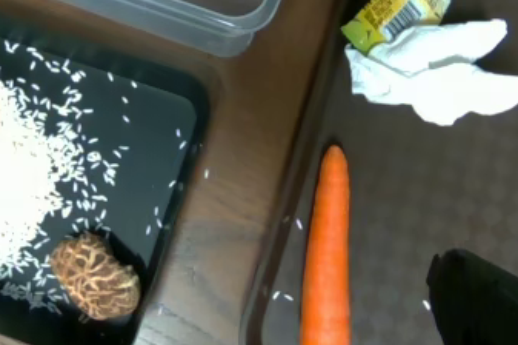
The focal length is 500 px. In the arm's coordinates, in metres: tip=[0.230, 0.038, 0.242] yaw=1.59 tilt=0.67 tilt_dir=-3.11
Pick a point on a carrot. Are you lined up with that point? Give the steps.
Carrot: at (326, 334)
Going straight down, the gripper lands at: (201, 226)
Gap right in the picture ~ 0.075 m
Gap up in the picture ~ -0.061 m
Picture right, in the arm's axes = (cos(yaw), sin(yaw)) = (cos(1.59), sin(1.59)) = (-0.019, 1.000)
Picture up, in the arm's axes = (-sin(yaw), cos(yaw)) = (-1.000, -0.019)
Move = gap right * picture right + gap up * picture up = 0.075 * (-0.019, 1.000) + (-0.061) * (-1.000, -0.019) = (0.060, 0.076) m
New position = tip + move = (0.230, 0.038) + (0.060, 0.076) = (0.290, 0.114) m
Length of the move = sqrt(0.060**2 + 0.076**2) = 0.097 m
Lined up (within 0.02 m)? 0.097 >= 0.02, so no
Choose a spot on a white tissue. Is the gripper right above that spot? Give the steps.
White tissue: at (418, 73)
Going straight down, the gripper lands at: (201, 226)
Gap right in the picture ~ 0.141 m
Gap up in the picture ~ 0.099 m
Picture right, in the arm's axes = (cos(yaw), sin(yaw)) = (cos(1.59), sin(1.59)) = (-0.019, 1.000)
Picture up, in the arm's axes = (-sin(yaw), cos(yaw)) = (-1.000, -0.019)
Move = gap right * picture right + gap up * picture up = 0.141 * (-0.019, 1.000) + 0.099 * (-1.000, -0.019) = (-0.102, 0.139) m
New position = tip + move = (0.230, 0.038) + (-0.102, 0.139) = (0.128, 0.177) m
Length of the move = sqrt((-0.102)**2 + 0.139**2) = 0.172 m
Lined up (within 0.02 m)? 0.172 >= 0.02, so no
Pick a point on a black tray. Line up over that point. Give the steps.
Black tray: at (480, 185)
Going straight down, the gripper lands at: (201, 226)
Gap right in the picture ~ 0.190 m
Gap up in the picture ~ 0.028 m
Picture right, in the arm's axes = (cos(yaw), sin(yaw)) = (cos(1.59), sin(1.59)) = (-0.019, 1.000)
Picture up, in the arm's axes = (-sin(yaw), cos(yaw)) = (-1.000, -0.019)
Move = gap right * picture right + gap up * picture up = 0.190 * (-0.019, 1.000) + 0.028 * (-1.000, -0.019) = (-0.032, 0.189) m
New position = tip + move = (0.230, 0.038) + (-0.032, 0.189) = (0.198, 0.227) m
Length of the move = sqrt((-0.032)**2 + 0.189**2) = 0.192 m
Lined up before the move (within 0.02 m)? 0.192 >= 0.02, so no
